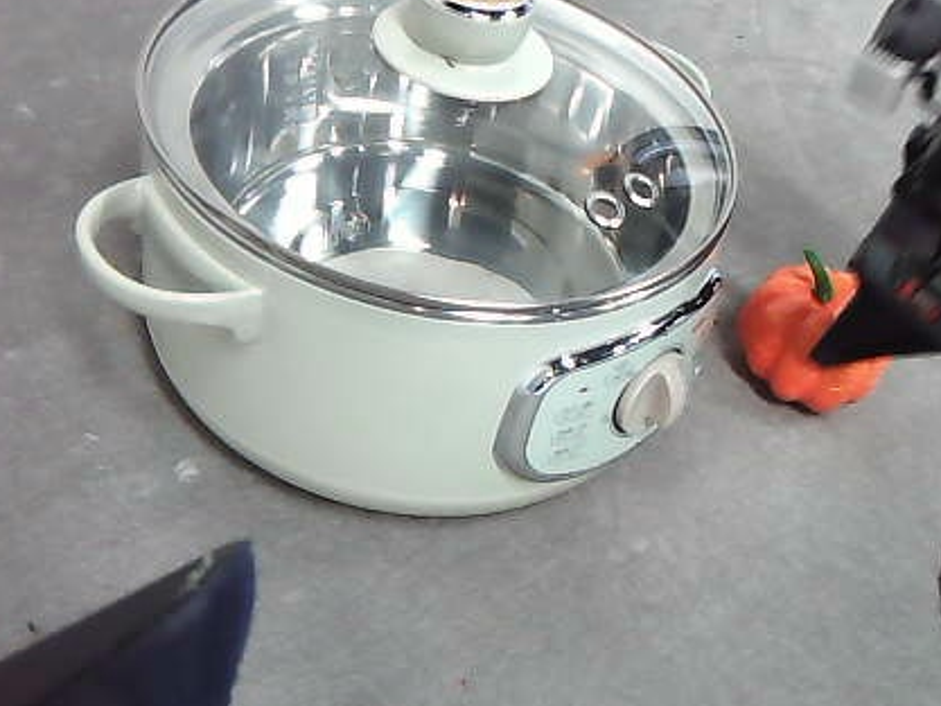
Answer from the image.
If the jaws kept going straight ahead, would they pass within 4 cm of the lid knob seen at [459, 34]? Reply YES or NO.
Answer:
NO.
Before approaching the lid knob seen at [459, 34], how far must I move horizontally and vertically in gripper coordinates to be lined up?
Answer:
5.2 cm to the left, 5.3 cm up.
